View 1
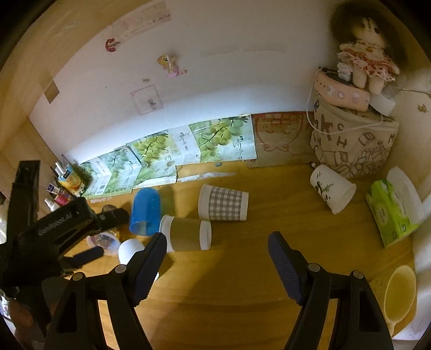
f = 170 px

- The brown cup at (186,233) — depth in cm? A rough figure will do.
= 27
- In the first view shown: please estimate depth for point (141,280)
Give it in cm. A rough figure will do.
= 7
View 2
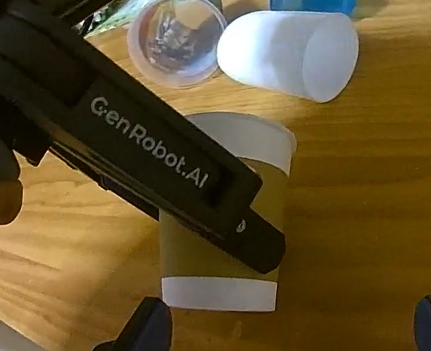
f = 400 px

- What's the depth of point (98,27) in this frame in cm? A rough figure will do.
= 64
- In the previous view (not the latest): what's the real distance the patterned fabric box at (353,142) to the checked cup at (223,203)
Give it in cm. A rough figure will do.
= 28
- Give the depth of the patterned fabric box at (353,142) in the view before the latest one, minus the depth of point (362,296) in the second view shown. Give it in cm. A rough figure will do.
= 6
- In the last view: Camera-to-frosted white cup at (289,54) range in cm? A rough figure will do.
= 24
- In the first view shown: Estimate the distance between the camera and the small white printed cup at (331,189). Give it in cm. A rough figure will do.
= 25
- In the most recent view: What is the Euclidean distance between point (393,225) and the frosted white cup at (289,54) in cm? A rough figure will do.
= 12
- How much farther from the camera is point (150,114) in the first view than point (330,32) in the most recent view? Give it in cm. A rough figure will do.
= 13
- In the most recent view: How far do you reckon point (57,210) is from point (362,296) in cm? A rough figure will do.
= 28
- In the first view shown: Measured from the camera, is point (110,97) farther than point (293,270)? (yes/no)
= Yes
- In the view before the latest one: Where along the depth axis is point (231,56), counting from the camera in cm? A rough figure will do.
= 25
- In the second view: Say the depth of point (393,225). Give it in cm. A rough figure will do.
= 19
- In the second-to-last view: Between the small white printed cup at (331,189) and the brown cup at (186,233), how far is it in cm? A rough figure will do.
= 27
